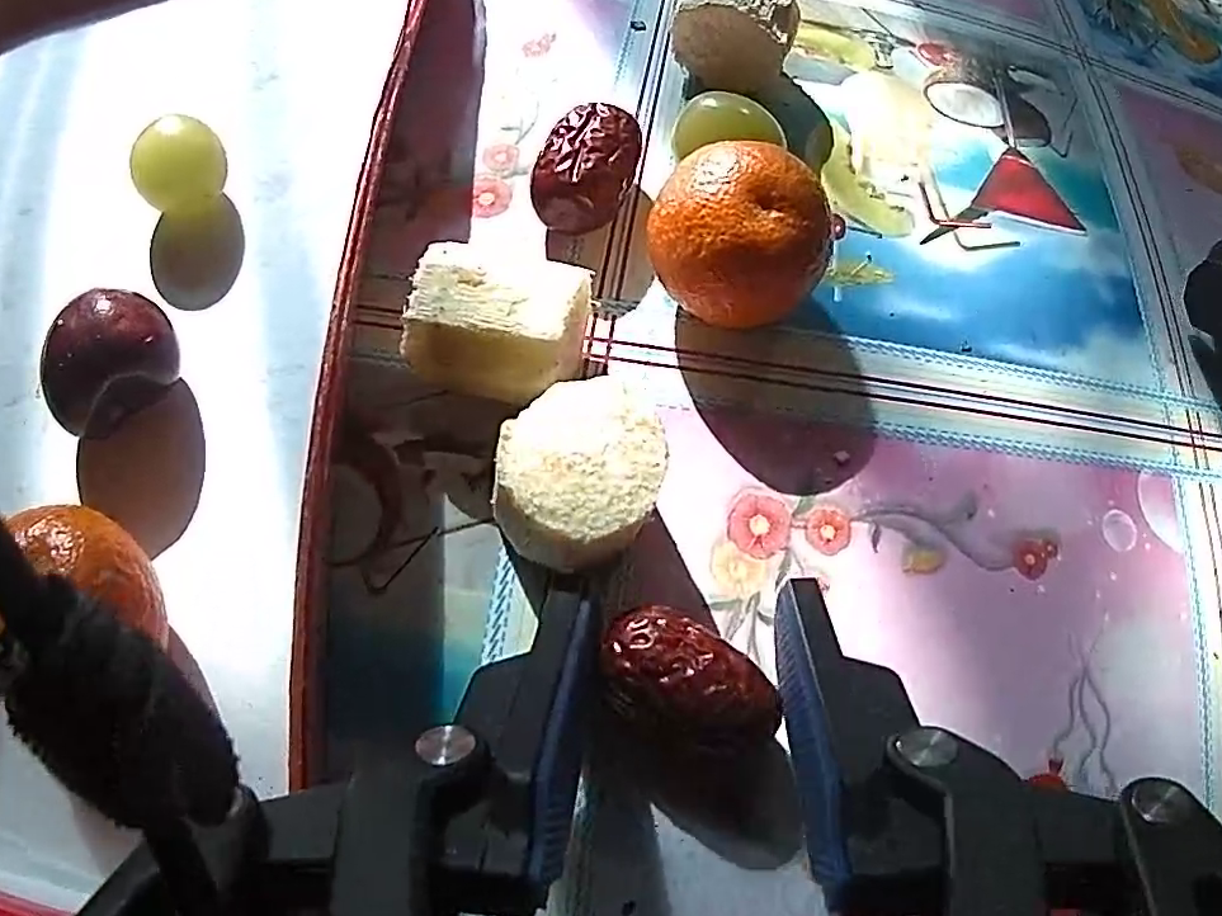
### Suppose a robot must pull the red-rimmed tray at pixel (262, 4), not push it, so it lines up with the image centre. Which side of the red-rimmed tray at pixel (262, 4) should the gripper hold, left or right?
right

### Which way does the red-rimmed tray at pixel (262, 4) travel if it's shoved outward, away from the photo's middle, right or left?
left

